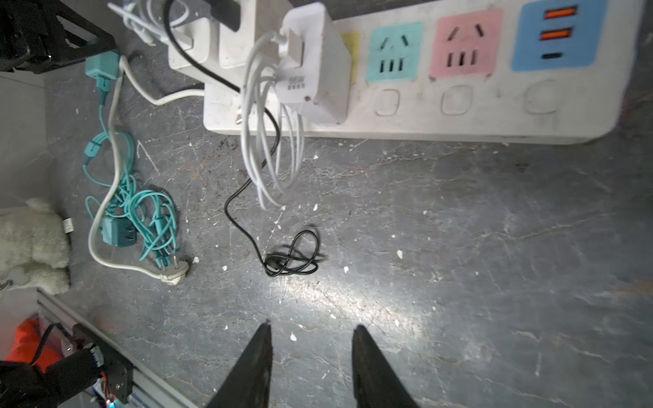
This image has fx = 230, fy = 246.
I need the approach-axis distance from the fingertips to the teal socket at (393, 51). 121 millimeters along the approach axis.
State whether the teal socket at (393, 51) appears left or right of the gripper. Right, judging by the image.
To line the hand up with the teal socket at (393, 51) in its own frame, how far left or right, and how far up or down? Shift 53 millimeters right and 105 millimeters up.
